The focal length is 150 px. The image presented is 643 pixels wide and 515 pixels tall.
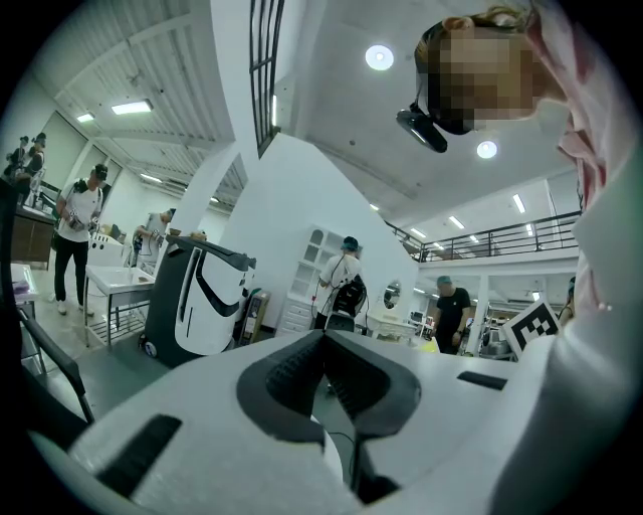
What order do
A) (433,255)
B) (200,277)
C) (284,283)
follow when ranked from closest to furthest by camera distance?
(200,277) < (284,283) < (433,255)

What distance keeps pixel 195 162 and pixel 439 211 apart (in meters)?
8.220

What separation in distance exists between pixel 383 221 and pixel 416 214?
4.817 metres

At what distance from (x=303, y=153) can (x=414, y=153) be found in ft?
12.511

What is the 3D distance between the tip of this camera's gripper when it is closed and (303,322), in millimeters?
1886

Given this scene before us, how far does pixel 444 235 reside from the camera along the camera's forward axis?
656.1 cm

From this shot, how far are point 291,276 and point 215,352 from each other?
142.1 cm

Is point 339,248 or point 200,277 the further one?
point 339,248

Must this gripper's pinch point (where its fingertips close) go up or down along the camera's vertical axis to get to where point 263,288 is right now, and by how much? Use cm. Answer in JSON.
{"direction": "down", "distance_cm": 45.1}

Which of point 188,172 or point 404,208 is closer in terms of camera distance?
point 188,172

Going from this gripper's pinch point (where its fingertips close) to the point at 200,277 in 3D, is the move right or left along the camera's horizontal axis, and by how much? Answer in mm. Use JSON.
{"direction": "left", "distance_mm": 847}

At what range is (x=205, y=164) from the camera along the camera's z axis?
1.364 metres

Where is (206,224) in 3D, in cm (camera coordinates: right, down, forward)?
(-358.5, -96.8, 405.7)

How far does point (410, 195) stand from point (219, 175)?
269.85 inches

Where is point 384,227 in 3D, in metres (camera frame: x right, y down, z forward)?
(1.334, -0.583, 3.009)

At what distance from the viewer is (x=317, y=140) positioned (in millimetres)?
4809

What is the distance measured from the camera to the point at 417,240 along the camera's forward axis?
530.9cm

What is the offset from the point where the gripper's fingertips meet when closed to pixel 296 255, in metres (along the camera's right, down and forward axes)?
(-0.390, -0.047, 2.302)

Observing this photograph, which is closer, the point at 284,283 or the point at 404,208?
the point at 284,283

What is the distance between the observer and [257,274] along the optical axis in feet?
7.333

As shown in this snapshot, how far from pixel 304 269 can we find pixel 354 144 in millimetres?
4879

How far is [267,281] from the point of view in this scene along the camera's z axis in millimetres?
2260

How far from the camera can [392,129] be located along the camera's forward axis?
346.2 cm

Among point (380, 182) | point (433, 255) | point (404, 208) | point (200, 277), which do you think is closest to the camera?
point (200, 277)

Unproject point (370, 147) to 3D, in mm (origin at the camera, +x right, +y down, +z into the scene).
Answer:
(1705, -3726, 4424)

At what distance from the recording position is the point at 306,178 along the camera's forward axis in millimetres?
2629

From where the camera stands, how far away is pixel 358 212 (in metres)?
2.840
